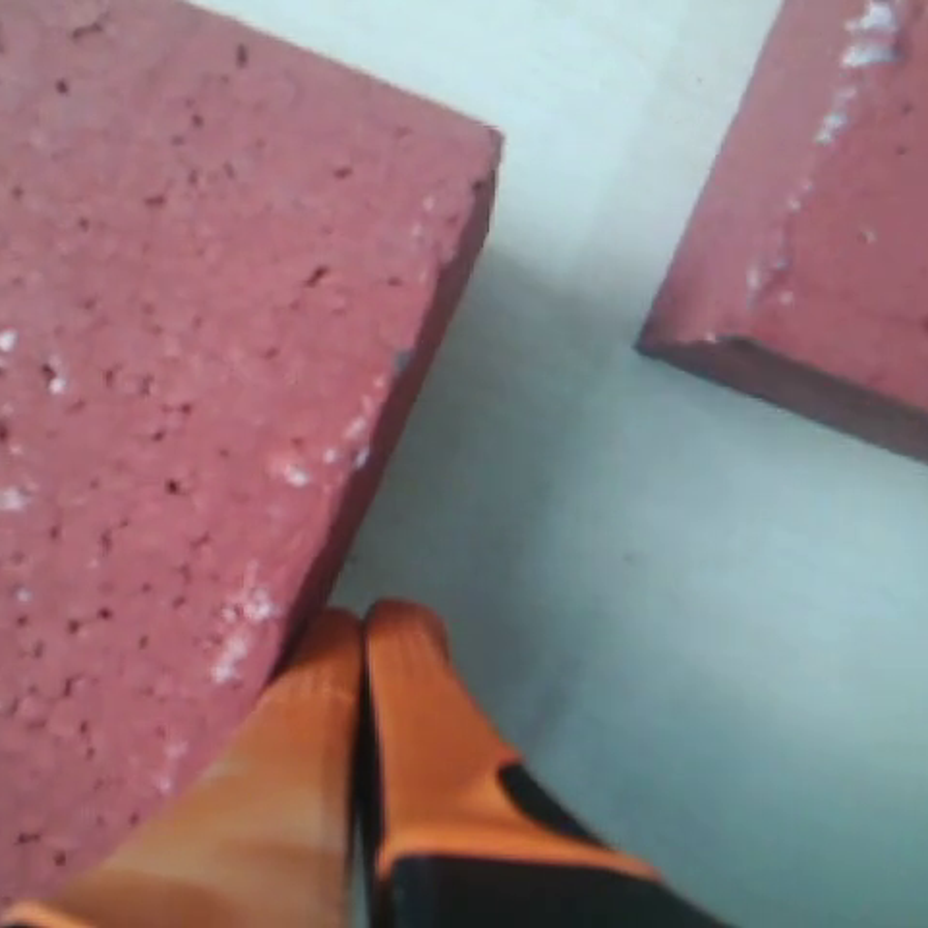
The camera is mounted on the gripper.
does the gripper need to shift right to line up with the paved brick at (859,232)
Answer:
Yes.
